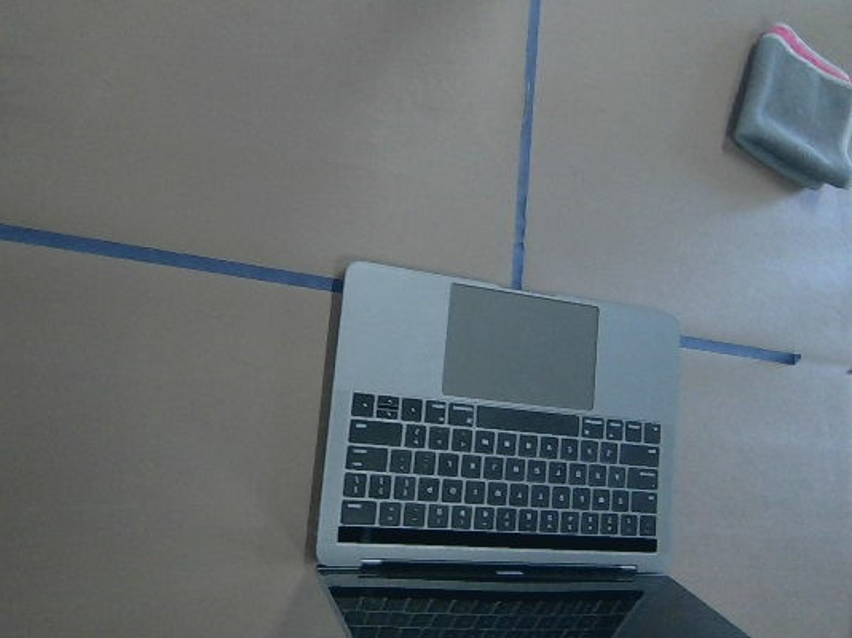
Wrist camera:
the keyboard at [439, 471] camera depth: 54 centimeters.
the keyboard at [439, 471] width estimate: 10 centimeters.
